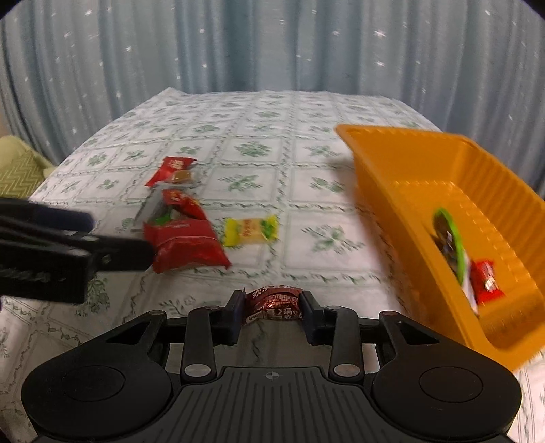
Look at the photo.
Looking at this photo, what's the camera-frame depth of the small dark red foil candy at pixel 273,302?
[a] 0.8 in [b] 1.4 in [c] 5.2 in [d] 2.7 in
c
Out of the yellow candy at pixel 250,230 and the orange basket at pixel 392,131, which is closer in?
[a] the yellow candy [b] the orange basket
a
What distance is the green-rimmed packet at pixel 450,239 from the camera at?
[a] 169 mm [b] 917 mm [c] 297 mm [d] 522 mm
a
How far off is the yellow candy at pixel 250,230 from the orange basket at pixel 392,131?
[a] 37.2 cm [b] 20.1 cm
b
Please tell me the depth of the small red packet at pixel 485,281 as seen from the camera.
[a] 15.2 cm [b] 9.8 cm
a
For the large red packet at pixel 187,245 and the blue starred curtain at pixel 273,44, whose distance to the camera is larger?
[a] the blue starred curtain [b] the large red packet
a
